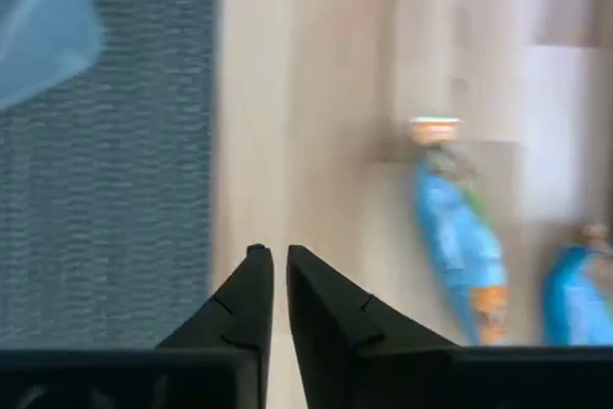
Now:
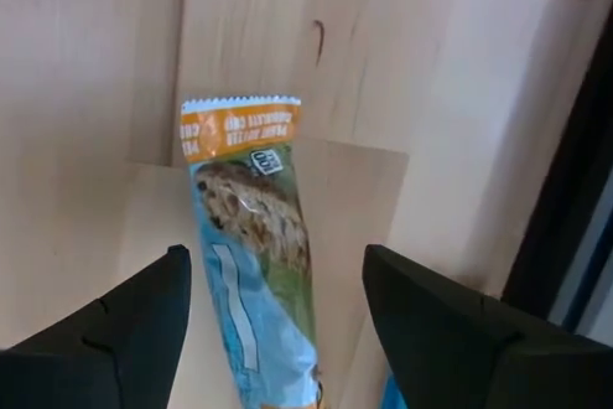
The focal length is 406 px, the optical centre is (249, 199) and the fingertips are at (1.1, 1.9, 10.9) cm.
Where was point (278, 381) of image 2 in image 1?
[478, 270]
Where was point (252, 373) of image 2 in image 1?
[459, 272]
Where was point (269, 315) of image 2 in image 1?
[467, 221]
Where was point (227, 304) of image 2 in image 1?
[439, 225]
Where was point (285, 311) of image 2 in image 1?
[476, 220]
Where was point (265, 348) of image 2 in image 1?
[466, 248]
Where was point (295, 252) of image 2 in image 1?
[476, 187]
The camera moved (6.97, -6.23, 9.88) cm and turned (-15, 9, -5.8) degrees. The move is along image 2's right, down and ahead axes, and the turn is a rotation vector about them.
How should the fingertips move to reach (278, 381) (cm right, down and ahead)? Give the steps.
Same point in image 1: (478, 270)
Lens distortion: small
With the camera's turn undone = (478, 270) rotated by (15, -9, 5.8) degrees = (395, 179)
Parallax in y = 179 - 381 = -202 px
Pixels from centre = 179 - 199 = -20 px
Depth = (focal length * move down - pixels from centre * move ahead) / parallax = (406 * (-6.23) - (-20) * 9.88) / (-202) = (-2529.38 - (-197.6)) / (-202) = -2331.78 / (-202) = 11.5 cm
Right of the camera = (x - centre x) * depth / focal length = (278 - 249) * 11.5 / 406 = 0.8 cm
Down from the camera = (y - centre y) * depth / focal length = (381 - 199) * 11.5 / 406 = 5.2 cm
Offset = (right, down, depth) - fingertips = (0.8, 5.2, 11.5) - (1.1, 1.9, 10.9) = (-0.3, 3.3, 0.6) cm
Is that point where the fingertips would close? no
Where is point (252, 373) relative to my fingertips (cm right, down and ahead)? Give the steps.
Same point in image 1: (459, 272)
Lens distortion: small
With the camera's turn undone = (459, 272) rotated by (15, -9, 5.8) degrees = (378, 180)
Parallax in y = 180 - 373 = -193 px
Pixels from centre = 180 - 199 = -19 px
Depth = (focal length * move down - pixels from centre * move ahead) / parallax = (406 * (-6.23) - (-19) * 9.88) / (-193) = (-2529.38 - (-187.72)) / (-193) = -2341.66 / (-193) = 12.1 cm
Right of the camera = (x - centre x) * depth / focal length = (252 - 249) * 12.1 / 406 = 0.1 cm
Down from the camera = (y - centre y) * depth / focal length = (373 - 199) * 12.1 / 406 = 5.2 cm
Offset = (right, down, depth) - fingertips = (0.1, 5.2, 12.1) - (1.1, 1.9, 10.9) = (-1.0, 3.3, 1.2) cm
Is that point where the fingertips would close? no
